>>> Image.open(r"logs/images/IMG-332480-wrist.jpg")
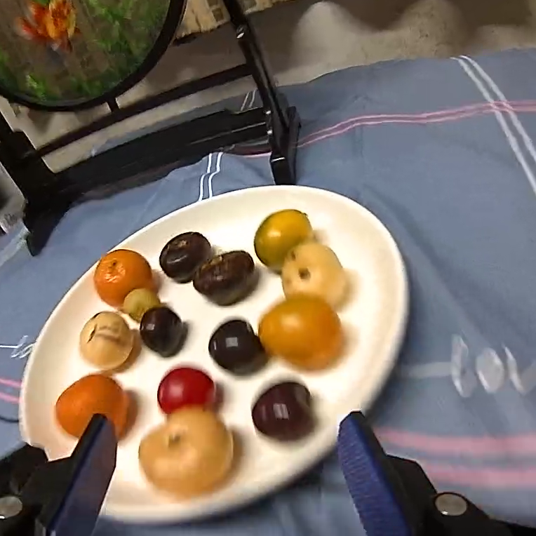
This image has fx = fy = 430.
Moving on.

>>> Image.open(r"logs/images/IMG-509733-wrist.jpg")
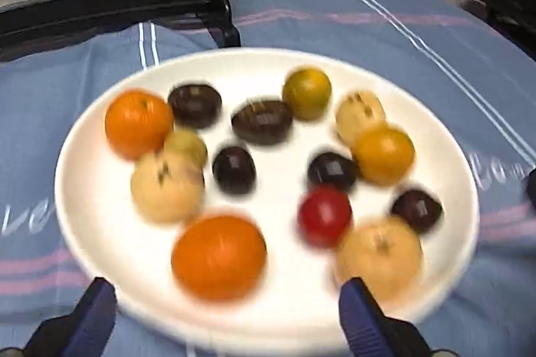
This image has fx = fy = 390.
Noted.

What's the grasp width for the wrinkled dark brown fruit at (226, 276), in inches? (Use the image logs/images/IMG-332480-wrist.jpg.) 1.6 in
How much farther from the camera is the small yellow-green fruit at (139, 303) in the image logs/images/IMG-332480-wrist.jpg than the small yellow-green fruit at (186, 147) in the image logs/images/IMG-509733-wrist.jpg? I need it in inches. 2.3 in
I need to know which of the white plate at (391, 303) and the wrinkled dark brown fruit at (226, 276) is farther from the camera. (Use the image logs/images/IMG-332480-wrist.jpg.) the wrinkled dark brown fruit
